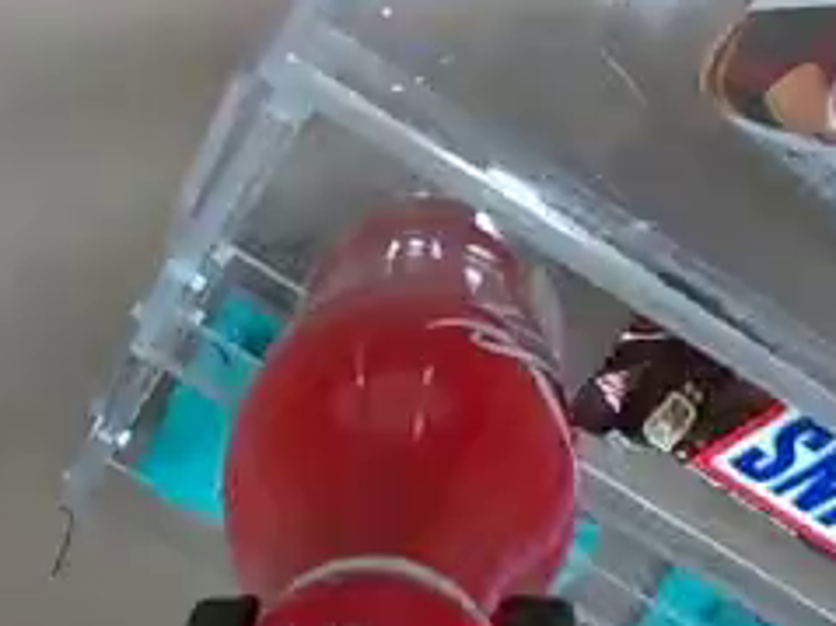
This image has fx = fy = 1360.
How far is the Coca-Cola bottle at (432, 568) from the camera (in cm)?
16.9
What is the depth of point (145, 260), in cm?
37.3
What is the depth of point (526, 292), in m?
0.225
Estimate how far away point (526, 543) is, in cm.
16.2
